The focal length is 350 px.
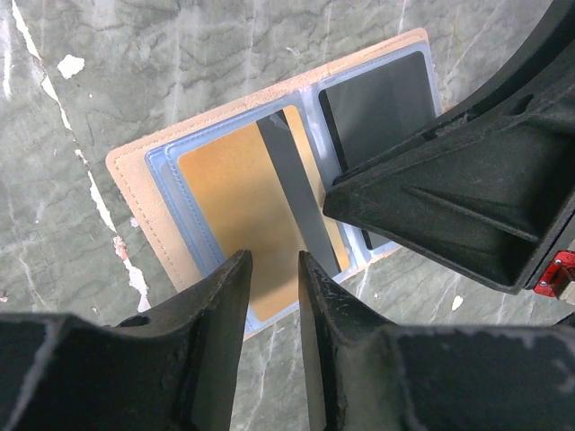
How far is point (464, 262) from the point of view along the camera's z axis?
0.446 feet

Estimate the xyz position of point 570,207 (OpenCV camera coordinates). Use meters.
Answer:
(0.089, -0.003, 0.109)

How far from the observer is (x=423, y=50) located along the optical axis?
0.583ft

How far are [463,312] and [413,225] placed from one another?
0.422ft

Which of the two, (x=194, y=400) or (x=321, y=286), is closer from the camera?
(x=194, y=400)

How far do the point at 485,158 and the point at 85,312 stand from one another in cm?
16.4

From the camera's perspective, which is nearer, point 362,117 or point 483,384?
point 483,384

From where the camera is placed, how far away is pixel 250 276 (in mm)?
148

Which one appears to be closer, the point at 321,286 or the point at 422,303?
the point at 321,286

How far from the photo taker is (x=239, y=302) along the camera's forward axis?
120 millimetres

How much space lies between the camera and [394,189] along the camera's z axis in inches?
5.51

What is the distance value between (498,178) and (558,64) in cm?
3.8

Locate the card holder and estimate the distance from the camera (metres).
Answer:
(130,171), 0.135 metres

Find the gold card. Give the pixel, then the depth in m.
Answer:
[229,197], 0.150 m

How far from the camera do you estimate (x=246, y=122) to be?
14.5 cm

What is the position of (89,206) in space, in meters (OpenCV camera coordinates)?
(-0.076, -0.004, 0.134)

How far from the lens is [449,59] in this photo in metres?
0.18

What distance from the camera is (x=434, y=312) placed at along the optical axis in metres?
0.22

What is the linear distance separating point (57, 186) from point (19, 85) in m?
0.04

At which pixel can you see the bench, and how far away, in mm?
(90, 72), 125 mm
